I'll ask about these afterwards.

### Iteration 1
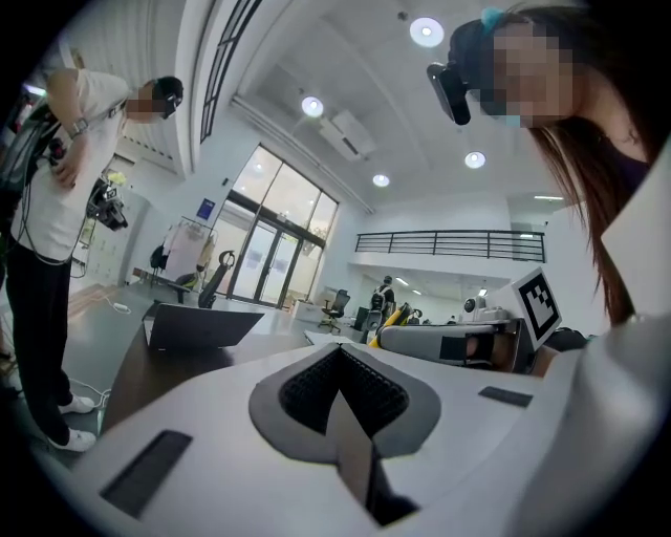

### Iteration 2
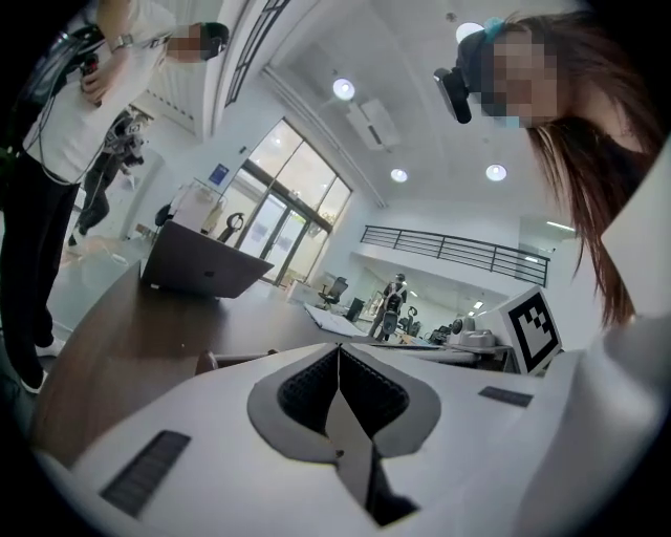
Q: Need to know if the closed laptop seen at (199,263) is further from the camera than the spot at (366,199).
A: no
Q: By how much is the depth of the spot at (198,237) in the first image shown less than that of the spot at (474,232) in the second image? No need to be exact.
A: 0.9 m
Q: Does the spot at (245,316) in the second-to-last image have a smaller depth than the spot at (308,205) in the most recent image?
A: yes
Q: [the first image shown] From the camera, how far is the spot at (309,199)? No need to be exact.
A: ~4.8 m
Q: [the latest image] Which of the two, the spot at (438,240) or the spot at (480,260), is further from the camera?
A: the spot at (438,240)
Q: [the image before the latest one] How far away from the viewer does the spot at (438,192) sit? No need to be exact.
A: ~4.4 m
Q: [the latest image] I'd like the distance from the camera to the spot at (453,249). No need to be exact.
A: ~3.7 m
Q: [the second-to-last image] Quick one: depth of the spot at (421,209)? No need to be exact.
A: ~4.6 m
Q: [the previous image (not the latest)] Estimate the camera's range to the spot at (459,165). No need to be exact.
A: ~3.3 m
